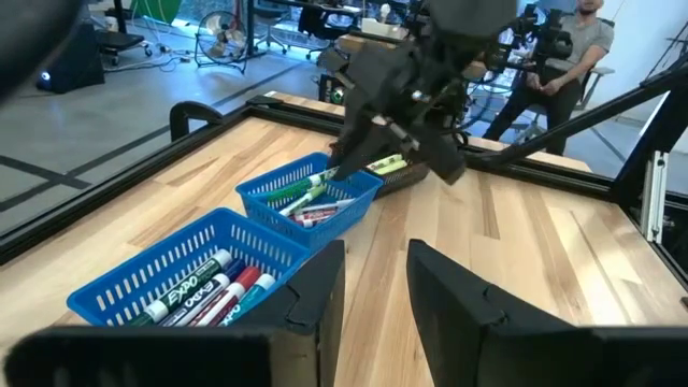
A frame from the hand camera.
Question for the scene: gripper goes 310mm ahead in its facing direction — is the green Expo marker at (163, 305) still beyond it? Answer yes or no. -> No
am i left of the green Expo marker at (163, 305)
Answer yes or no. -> No
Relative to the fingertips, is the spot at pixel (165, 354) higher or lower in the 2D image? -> Lower
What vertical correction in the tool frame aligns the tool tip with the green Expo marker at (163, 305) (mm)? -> Down 133mm
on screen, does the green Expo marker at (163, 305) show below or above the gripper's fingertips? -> Below
